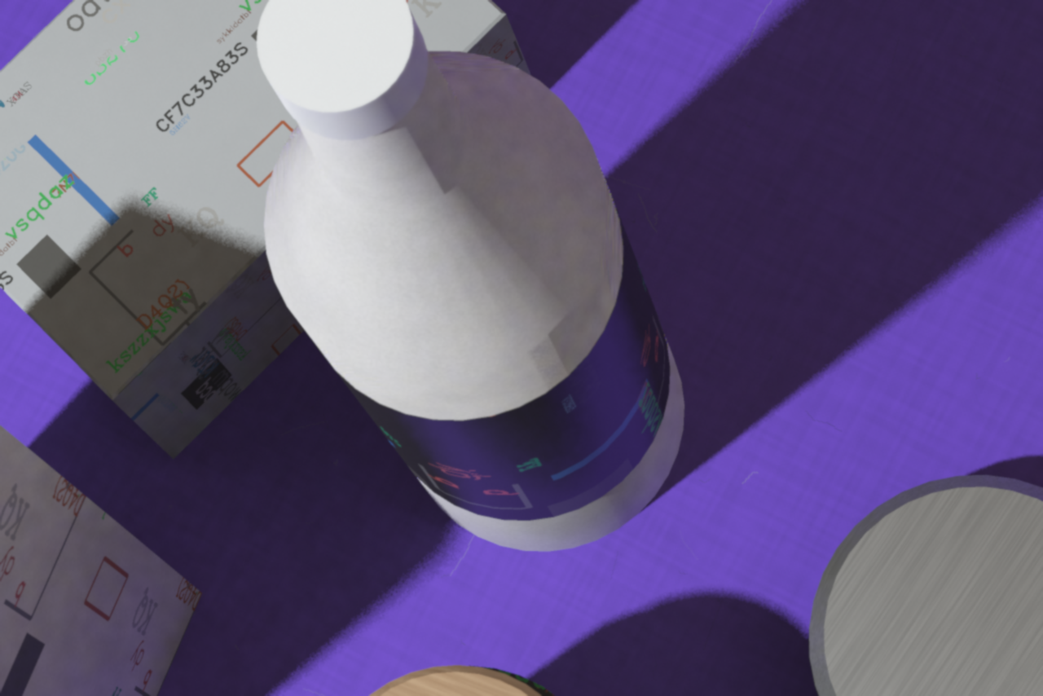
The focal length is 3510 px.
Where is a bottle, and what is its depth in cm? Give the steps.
Position in the image: (467, 275)
Opposite edges: (299, 321), (613, 201)
Size in the image = sqrt((613 - 299)^2 + (321 - 201)^2) = 336 px
Actual size: about 7.4 cm
Depth = focal length * actual size / size in the image = 3510 * 7.4 / 336 = 77.3 cm
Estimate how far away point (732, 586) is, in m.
0.930
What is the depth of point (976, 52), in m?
0.959
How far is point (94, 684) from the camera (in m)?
0.888
